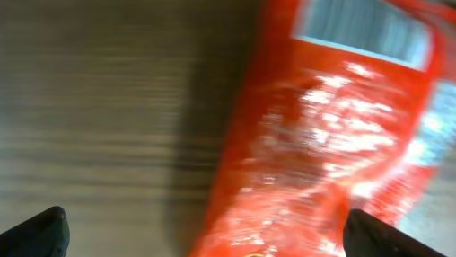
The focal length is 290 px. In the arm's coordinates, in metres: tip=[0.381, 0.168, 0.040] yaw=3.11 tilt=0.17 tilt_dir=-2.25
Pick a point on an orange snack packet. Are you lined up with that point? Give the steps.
Orange snack packet: pixel (342, 127)
Spot straight below the gripper: (194, 160)
Offset right in the picture ~ 0.054 m
Offset up in the picture ~ 0.026 m
Picture right, in the arm's axes = (cos(yaw), sin(yaw)) = (cos(3.11), sin(3.11)) = (-1.000, 0.032)
Picture up, in the arm's axes = (-sin(yaw), cos(yaw)) = (-0.032, -1.000)
Move = offset right * picture right + offset up * picture up = 0.054 * (-1.000, 0.032) + 0.026 * (-0.032, -1.000) = (-0.055, -0.024) m
Goal = tip + move = (0.381, 0.168) + (-0.055, -0.024) = (0.326, 0.144) m
Length of the move = sqrt((-0.055)**2 + (-0.024)**2) = 0.060 m
Lined up (within 0.02 m)? 0.060 >= 0.02, so no
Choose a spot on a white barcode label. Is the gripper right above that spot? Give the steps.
White barcode label: pixel (360, 23)
Spot straight below the gripper: (194, 160)
Offset right in the picture ~ 0.057 m
Offset up in the picture ~ 0.063 m
Picture right, in the arm's axes = (cos(yaw), sin(yaw)) = (cos(3.11), sin(3.11)) = (-1.000, 0.032)
Picture up, in the arm's axes = (-sin(yaw), cos(yaw)) = (-0.032, -1.000)
Move = offset right * picture right + offset up * picture up = 0.057 * (-1.000, 0.032) + 0.063 * (-0.032, -1.000) = (-0.059, -0.061) m
Goal = tip + move = (0.381, 0.168) + (-0.059, -0.061) = (0.322, 0.107) m
Length of the move = sqrt((-0.059)**2 + (-0.061)**2) = 0.085 m
Lined up (within 0.02 m)? 0.085 >= 0.02, so no
